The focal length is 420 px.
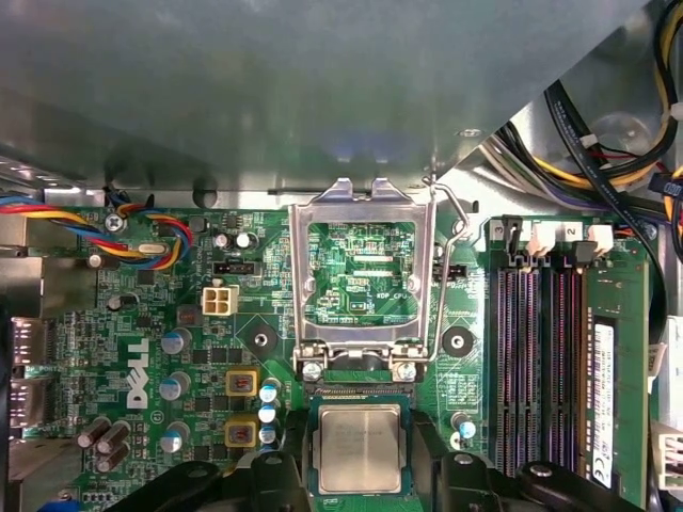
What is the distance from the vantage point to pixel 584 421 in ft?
0.499

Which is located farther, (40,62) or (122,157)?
(122,157)

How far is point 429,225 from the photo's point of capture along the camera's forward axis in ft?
0.459

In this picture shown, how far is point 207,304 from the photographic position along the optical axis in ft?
0.496

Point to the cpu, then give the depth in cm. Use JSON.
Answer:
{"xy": [361, 448], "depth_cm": 15.3}

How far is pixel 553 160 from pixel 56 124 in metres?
0.167

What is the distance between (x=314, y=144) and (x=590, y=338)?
120mm

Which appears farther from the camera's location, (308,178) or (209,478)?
(308,178)

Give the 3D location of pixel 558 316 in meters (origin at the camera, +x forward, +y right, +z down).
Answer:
(0.157, 0.081, 0.021)

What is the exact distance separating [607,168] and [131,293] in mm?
192

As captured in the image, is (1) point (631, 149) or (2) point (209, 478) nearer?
(2) point (209, 478)

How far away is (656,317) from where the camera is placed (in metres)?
0.154

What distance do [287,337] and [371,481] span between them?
61mm

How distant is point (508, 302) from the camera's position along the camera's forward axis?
0.159 m

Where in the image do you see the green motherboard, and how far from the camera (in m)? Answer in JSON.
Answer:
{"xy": [160, 319], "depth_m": 0.160}

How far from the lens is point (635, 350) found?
130 mm

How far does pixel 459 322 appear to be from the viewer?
16.4 cm

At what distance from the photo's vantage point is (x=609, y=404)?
0.140 meters

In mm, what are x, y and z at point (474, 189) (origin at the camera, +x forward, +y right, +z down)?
(175, 55, -30)
